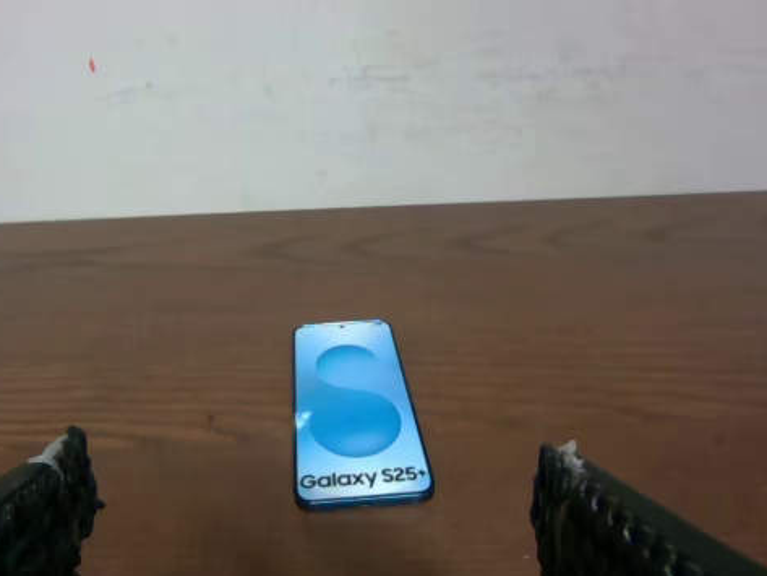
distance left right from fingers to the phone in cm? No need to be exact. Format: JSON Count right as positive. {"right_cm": 2}
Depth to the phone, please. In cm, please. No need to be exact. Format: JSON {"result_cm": 29}
